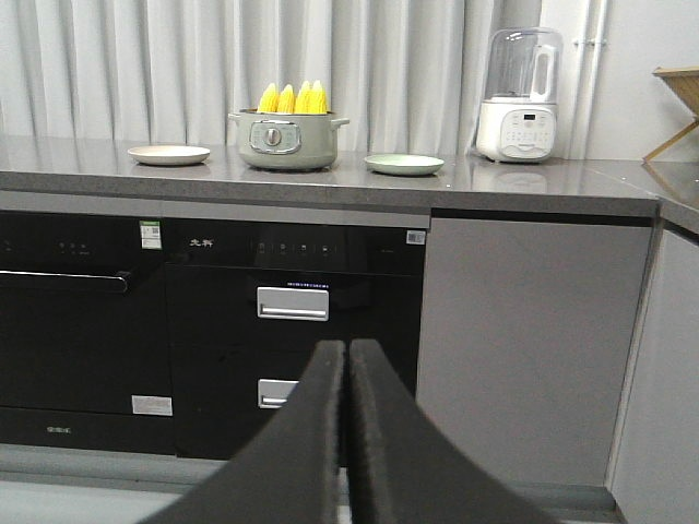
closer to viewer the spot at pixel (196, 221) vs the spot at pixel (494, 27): spot at pixel (196, 221)
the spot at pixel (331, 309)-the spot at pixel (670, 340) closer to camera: spot at pixel (670, 340)
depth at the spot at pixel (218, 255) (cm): 122
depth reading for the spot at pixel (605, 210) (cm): 113
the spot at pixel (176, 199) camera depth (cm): 119
